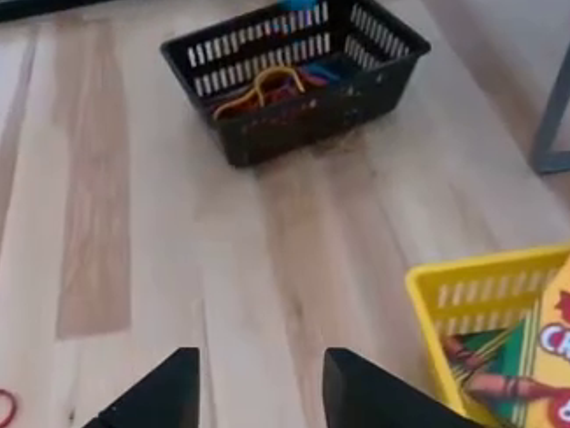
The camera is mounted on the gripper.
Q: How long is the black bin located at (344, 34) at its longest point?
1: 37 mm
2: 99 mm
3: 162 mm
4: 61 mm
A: 3: 162 mm
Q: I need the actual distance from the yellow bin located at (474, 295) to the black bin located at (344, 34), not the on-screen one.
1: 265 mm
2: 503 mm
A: 1: 265 mm
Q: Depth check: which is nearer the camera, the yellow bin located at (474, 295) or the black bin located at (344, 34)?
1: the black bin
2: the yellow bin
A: 2: the yellow bin
